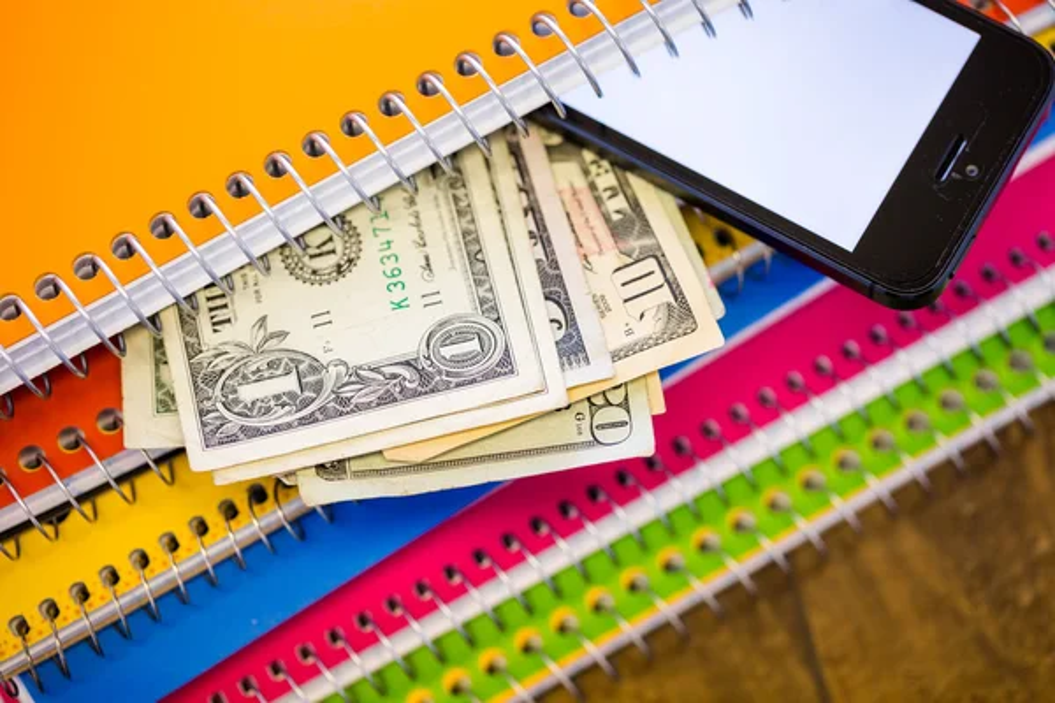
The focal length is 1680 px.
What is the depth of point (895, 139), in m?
0.31
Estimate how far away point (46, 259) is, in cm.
29.5
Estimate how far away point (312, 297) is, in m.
0.31
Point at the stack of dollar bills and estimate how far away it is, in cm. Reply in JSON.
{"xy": [435, 333], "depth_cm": 30.7}
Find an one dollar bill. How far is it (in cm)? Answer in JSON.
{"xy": [356, 331], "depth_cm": 30.8}
